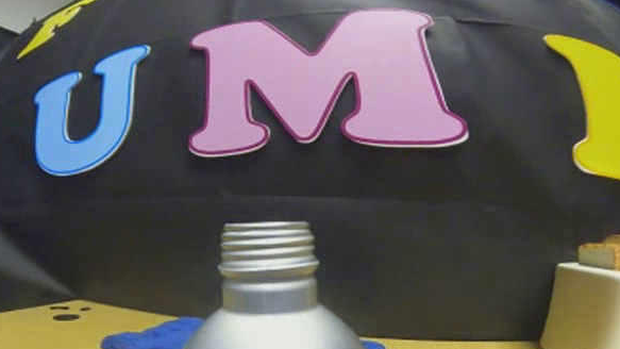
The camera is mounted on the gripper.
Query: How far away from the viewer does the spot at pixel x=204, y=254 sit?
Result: 17.2 in
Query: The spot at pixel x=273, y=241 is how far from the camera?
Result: 3.7 in
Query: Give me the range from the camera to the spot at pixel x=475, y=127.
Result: 14.8 in
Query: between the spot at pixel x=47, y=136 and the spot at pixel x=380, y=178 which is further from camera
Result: the spot at pixel x=47, y=136
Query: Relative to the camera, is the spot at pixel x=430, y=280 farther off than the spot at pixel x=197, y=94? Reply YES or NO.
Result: NO
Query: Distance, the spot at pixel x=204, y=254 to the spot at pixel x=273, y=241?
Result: 15.2 in
